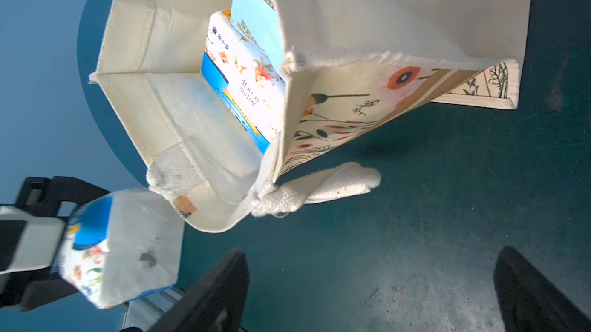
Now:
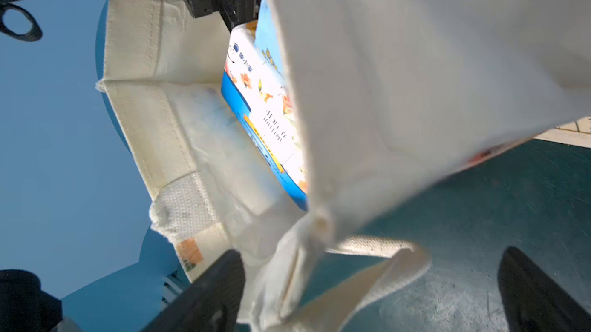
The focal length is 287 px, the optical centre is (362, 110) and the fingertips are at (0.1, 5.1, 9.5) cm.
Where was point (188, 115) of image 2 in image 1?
[170, 98]
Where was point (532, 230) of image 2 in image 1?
[456, 175]
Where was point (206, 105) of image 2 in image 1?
[186, 89]
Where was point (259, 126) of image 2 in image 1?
[236, 95]
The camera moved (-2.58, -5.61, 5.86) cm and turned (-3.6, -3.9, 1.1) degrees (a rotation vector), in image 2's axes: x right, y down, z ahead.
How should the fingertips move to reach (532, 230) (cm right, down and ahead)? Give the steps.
Same point in image 1: (456, 175)
Lens distortion: small
Corrected for the turn = (456, 175) rotated by (3.6, 3.9, -1.1) degrees = (478, 156)
Shift in y = 156 - 230 = -74 px
Pixels from centre = 156 - 110 = 46 px
Depth = (focal length * move down - pixels from centre * move ahead) / shift = (287 * (-5.61) - 46 * 5.86) / (-74) = (-1610.07 - 269.56) / (-74) = -1879.63 / (-74) = 25.4 cm
Right of the camera ~ 15.1 cm
Down from the camera ~ 9.9 cm
Offset = (right, down, depth) - fingertips = (15.1, 9.9, 25.4) - (0.1, 5.1, 9.5) = (15.0, 4.8, 15.9) cm
Between the fingers? no
